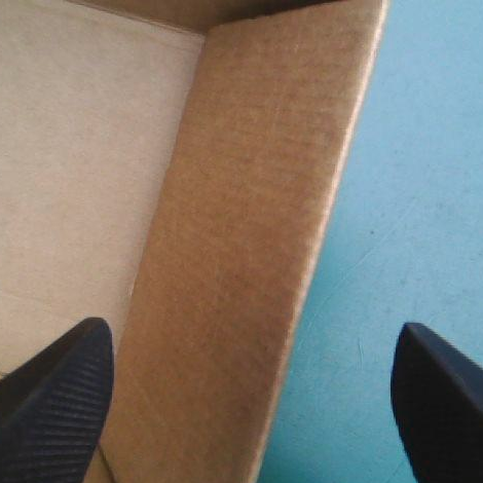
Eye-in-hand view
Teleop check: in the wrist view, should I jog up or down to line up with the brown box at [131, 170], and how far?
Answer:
0.011 m up
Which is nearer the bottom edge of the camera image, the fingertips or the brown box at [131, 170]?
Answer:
The fingertips
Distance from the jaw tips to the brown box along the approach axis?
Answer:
0.133 m
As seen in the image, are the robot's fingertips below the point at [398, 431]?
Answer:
No
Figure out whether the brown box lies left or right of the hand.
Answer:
Left
